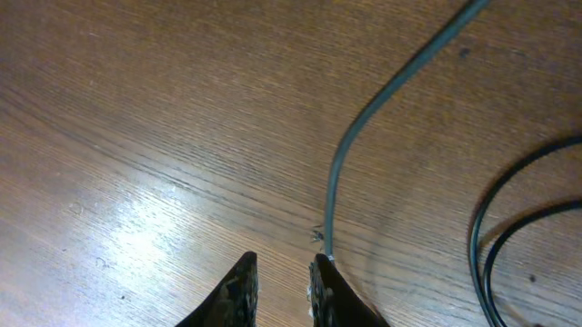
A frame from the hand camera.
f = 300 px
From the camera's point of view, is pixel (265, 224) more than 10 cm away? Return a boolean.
True

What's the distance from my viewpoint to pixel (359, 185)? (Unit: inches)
6.7 in.

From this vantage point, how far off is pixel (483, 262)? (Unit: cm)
16.0 cm.

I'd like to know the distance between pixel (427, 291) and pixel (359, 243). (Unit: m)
0.047 m.

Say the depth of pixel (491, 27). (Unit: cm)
13.8 cm.

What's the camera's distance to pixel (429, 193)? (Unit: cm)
16.1 cm.

